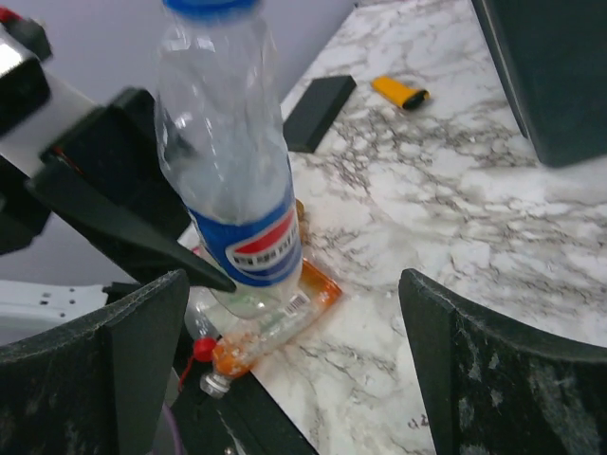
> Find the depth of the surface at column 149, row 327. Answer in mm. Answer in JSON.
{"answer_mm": 113}
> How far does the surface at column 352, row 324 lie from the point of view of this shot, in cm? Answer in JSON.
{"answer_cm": 42.7}
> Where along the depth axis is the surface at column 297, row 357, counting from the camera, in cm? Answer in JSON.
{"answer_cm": 44.8}
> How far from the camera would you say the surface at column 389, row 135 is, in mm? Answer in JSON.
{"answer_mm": 556}
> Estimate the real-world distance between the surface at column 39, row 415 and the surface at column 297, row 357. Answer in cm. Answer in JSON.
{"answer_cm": 40.1}
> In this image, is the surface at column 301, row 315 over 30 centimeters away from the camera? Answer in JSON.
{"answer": true}
